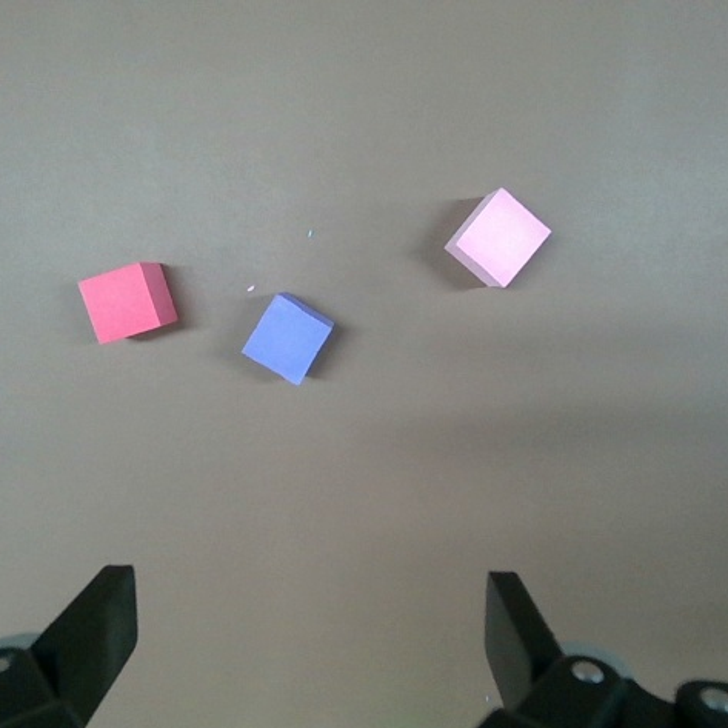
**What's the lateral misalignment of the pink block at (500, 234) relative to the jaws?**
0.143 m right.

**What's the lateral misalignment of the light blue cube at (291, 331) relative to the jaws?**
0.042 m left.

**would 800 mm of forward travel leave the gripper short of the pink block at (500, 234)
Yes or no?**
No.

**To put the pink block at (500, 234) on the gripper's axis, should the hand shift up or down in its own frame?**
Up.

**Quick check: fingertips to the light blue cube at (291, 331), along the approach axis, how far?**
Roughly 0.377 m.

